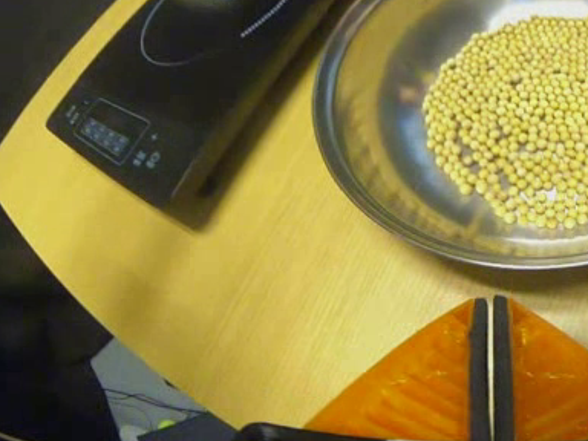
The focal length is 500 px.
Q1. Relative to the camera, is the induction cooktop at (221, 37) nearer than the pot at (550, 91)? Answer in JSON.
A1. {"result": false}

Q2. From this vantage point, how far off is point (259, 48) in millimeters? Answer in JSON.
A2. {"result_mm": 356}

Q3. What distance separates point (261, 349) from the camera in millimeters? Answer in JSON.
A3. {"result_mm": 306}

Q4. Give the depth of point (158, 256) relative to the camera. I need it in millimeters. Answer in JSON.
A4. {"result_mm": 386}

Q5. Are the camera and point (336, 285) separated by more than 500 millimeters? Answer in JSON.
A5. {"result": false}

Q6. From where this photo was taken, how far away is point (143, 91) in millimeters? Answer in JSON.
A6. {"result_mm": 403}

